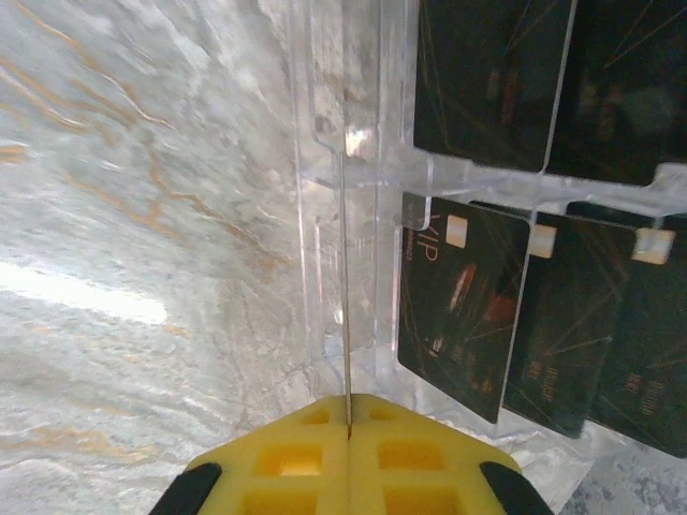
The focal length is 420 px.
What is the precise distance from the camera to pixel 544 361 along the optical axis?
155 millimetres

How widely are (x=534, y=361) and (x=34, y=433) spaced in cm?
20.5

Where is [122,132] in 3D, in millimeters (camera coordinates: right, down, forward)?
(-77, -44, 145)

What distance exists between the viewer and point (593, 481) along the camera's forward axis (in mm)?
415

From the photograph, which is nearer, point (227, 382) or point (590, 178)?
point (590, 178)

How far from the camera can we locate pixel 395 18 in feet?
0.54

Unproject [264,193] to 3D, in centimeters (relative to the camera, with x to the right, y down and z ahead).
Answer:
(-3.3, -2.6, 17.2)

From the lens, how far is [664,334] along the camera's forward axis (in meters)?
0.13

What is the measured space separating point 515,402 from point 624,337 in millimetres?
50

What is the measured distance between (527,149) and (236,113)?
0.337ft

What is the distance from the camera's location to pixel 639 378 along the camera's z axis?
144 mm

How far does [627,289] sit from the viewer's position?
133mm

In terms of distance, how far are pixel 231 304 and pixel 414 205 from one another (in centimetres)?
9.0

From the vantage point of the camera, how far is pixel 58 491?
0.19 metres

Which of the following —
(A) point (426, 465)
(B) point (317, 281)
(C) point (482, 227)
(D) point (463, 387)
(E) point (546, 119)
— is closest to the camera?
(A) point (426, 465)

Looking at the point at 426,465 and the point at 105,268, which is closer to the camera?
the point at 426,465

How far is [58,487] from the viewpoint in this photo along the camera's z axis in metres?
0.19
